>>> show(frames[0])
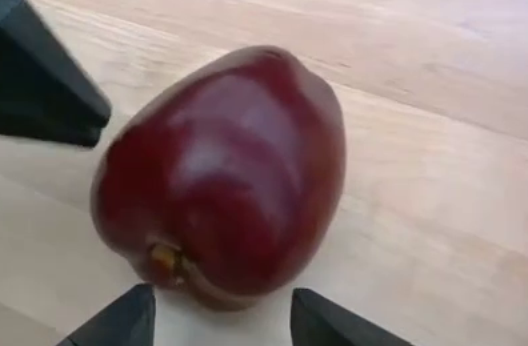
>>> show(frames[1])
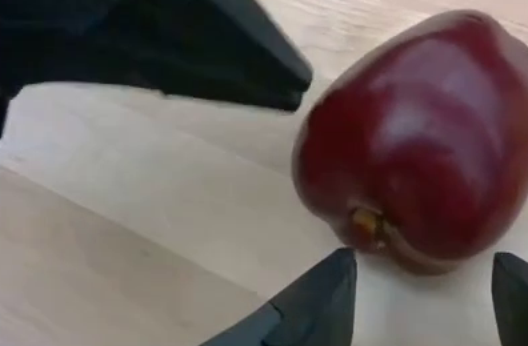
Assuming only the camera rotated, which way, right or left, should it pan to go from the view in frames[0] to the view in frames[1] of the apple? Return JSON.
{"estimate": "left"}

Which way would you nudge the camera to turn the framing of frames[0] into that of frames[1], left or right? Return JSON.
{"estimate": "left"}

